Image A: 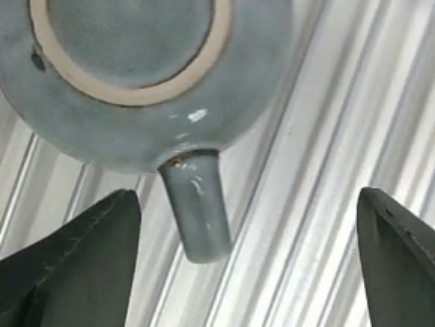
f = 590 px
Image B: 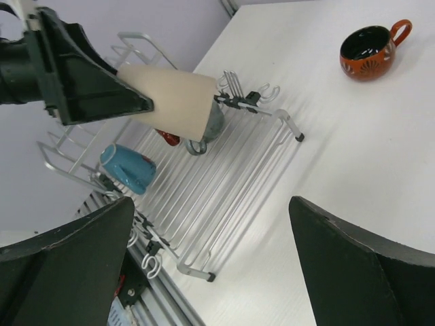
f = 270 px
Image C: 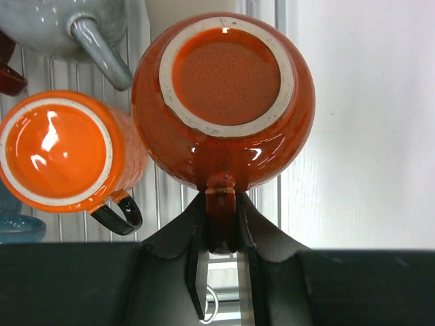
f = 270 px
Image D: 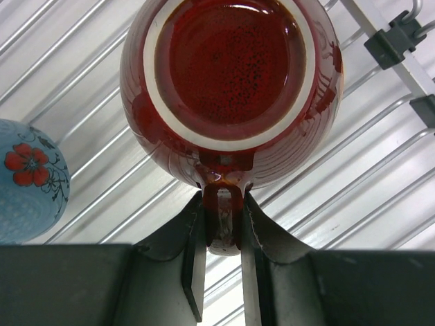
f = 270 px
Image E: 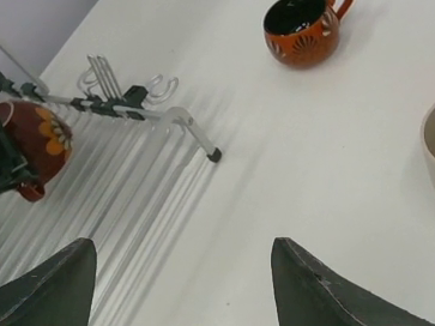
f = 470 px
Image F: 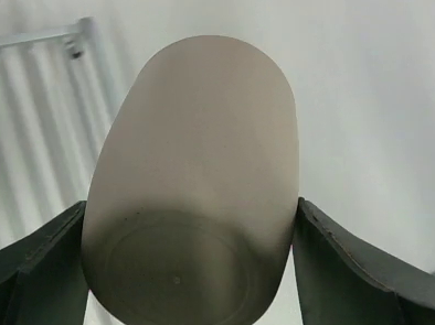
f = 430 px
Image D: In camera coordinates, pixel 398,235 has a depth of 20.8 cm.
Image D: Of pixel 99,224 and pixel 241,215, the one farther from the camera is pixel 99,224.
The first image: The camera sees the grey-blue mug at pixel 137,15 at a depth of 15.5 cm.
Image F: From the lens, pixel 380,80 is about 55.2 cm away.
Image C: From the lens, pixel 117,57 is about 19.5 cm away.
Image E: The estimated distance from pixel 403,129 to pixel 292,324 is 37.8 cm.
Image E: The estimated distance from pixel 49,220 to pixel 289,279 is 52.8 cm.
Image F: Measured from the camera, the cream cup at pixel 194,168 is 11.0 cm away.
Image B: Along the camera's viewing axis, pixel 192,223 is 53.7 cm out.
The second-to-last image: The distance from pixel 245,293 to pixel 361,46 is 30.8 cm.
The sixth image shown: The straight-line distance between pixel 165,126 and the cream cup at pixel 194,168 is 1.9 cm.
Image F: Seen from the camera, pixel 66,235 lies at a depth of 11.0 cm.
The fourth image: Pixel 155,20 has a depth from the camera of 9.7 cm.
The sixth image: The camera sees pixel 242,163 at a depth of 11.6 cm.
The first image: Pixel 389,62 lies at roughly 29.2 cm from the camera.
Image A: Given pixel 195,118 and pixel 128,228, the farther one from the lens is pixel 195,118.
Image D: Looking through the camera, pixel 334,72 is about 10.6 cm away.
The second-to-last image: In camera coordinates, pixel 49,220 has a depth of 59.6 cm.
